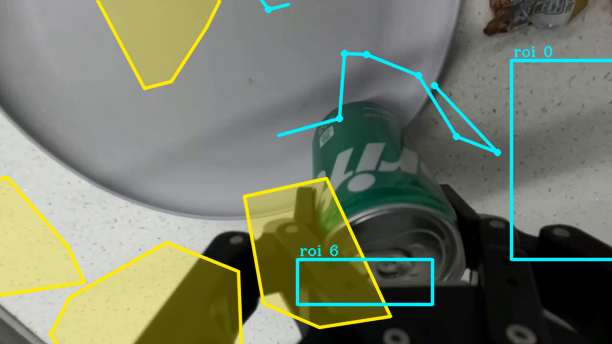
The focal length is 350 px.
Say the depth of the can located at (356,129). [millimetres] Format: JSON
{"estimate_mm": 169}
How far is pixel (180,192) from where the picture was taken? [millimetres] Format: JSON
{"estimate_mm": 246}
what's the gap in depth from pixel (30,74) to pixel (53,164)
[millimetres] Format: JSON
{"estimate_mm": 36}
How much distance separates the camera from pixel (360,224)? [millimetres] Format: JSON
{"estimate_mm": 129}
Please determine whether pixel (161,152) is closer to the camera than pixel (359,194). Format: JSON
{"estimate": false}
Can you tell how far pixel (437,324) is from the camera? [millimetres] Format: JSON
{"estimate_mm": 81}
